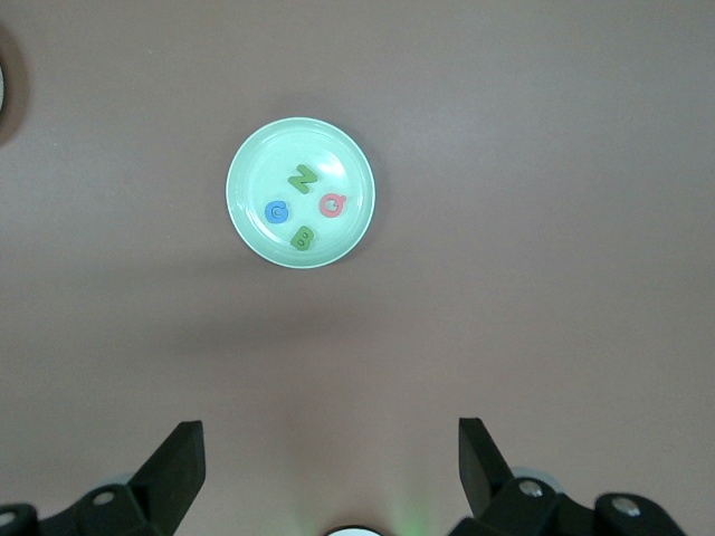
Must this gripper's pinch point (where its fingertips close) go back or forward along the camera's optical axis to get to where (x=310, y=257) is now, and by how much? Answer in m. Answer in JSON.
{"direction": "forward", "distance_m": 0.438}

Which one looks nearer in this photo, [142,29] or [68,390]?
[142,29]

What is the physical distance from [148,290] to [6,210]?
0.224m

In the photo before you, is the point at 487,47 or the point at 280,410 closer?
the point at 487,47

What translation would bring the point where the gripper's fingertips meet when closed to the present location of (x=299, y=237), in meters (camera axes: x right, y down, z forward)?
(-0.073, -0.105, 0.439)

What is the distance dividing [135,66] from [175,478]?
60.5 centimetres

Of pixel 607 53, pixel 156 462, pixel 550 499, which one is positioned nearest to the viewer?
pixel 550 499

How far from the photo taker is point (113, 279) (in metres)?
0.625

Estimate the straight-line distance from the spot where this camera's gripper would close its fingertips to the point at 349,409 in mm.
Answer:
522

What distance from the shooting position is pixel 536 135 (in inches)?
22.80

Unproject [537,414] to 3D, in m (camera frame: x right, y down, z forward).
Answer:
(0.273, 0.223, 0.660)

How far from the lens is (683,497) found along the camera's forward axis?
68.5 cm

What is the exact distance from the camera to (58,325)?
0.641 metres

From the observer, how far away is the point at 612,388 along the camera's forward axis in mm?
650

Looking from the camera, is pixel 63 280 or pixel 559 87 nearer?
pixel 559 87

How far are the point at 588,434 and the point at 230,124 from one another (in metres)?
0.702

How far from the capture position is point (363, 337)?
63.9 cm

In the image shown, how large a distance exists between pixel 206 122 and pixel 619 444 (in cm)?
78.0

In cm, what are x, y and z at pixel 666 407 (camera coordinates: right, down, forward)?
(46.9, 21.0, 65.5)

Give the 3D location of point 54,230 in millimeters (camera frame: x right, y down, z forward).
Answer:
(-437, -56, 611)

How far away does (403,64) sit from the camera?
22.21 inches

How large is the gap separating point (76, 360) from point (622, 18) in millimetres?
902

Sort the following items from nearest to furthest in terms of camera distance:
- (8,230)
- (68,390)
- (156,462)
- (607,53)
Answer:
(156,462)
(607,53)
(8,230)
(68,390)

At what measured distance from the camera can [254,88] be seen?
572 millimetres

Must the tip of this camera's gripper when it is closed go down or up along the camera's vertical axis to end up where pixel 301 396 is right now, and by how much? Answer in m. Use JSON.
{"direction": "down", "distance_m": 0.134}

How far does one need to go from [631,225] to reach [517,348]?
0.236 m

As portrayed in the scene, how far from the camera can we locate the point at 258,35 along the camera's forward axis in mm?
559
